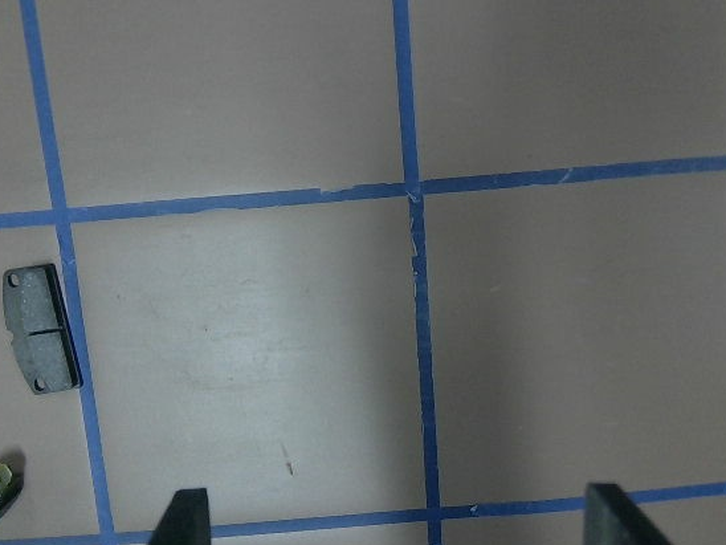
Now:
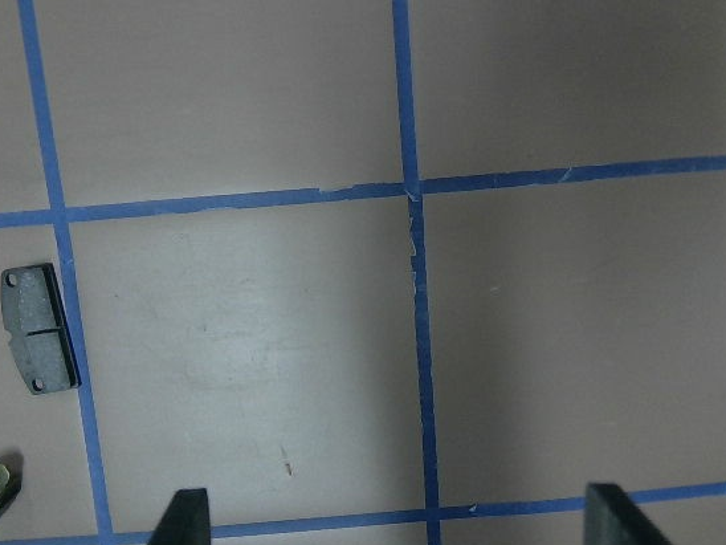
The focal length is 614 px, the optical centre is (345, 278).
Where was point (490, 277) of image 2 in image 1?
[491, 278]
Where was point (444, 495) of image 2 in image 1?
[445, 495]
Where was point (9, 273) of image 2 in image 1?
[12, 274]
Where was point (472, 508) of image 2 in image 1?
[473, 508]
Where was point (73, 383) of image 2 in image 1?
[75, 383]
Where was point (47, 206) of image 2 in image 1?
[48, 206]
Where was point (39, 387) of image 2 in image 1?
[40, 387]
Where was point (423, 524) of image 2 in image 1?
[424, 524]
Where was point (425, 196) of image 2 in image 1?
[426, 197]
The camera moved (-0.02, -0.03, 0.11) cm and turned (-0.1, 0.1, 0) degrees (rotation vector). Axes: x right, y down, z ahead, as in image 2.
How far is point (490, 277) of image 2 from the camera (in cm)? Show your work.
Match in image 1: (491, 278)
Lens distortion: small
Corrected for the turn = (491, 278) rotated by (0.1, -0.1, 0) degrees = (490, 277)
Parallax in x = 490 - 490 = 0 px, too small to triangulate
Depth by eye ≈ 42.9 cm
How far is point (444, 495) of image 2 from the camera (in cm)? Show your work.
Match in image 1: (445, 495)
Lens distortion: small
Corrected for the turn = (445, 495) rotated by (0.1, -0.1, 0) degrees = (444, 494)
Parallax in y = 494 - 495 = -1 px, too small to triangulate
Depth by eye ≈ 45.4 cm
